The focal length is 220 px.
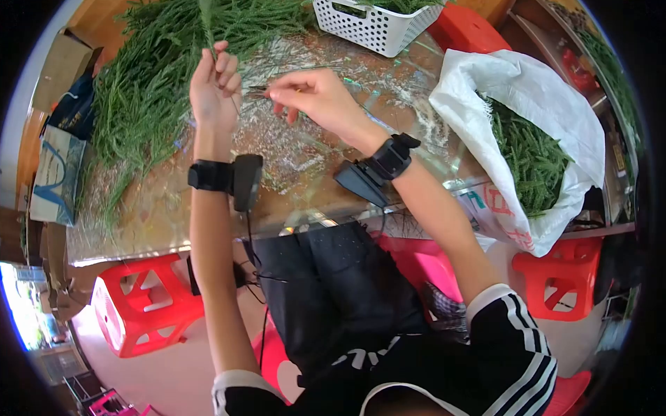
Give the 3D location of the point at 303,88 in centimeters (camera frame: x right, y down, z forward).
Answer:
(-3.3, -13.9, 22.1)

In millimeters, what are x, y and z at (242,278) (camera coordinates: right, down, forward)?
(-367, 289, 785)

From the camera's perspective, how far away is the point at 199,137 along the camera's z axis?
0.201m

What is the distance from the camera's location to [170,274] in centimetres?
66.0

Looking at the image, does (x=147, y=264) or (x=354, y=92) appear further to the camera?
(x=147, y=264)

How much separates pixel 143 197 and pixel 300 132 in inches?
13.47

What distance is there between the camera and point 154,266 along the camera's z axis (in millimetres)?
676

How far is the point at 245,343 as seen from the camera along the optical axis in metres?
0.205

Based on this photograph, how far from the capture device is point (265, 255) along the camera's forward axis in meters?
0.397

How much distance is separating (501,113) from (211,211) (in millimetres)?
642

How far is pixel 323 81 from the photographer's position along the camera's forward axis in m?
0.187

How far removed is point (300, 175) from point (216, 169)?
11.6 cm

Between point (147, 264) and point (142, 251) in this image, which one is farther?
point (147, 264)

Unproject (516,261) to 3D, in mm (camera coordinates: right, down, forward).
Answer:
(878, 258, 715)

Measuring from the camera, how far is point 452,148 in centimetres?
29.2

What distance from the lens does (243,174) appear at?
9.33 inches

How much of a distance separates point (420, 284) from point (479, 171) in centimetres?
30.2

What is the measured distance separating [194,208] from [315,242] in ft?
0.758

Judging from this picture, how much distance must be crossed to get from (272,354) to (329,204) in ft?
1.338

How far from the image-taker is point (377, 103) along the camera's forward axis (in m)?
0.305
